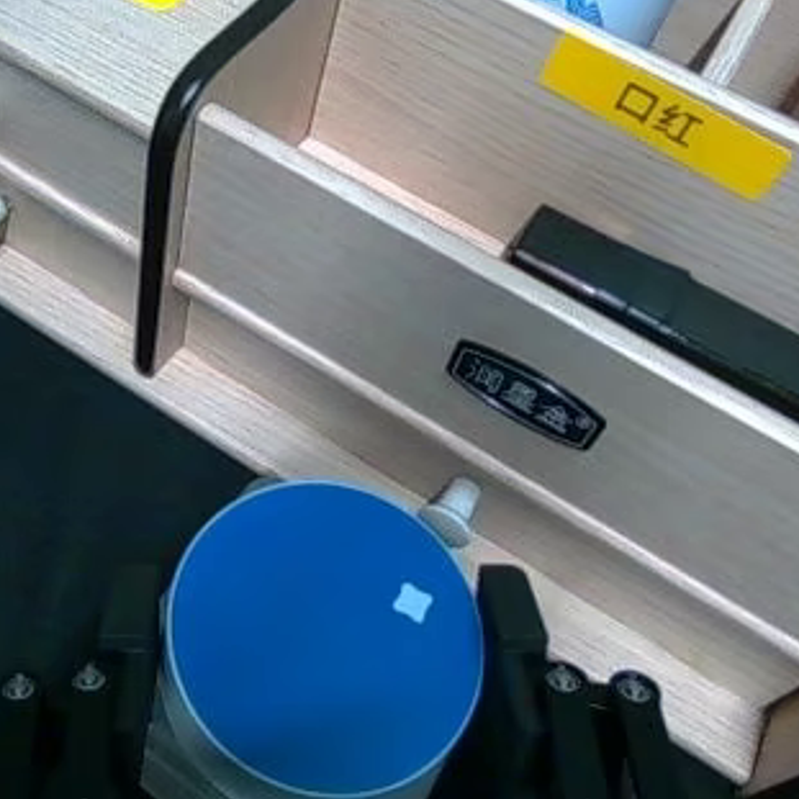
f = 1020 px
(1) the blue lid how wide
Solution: about 47 millimetres
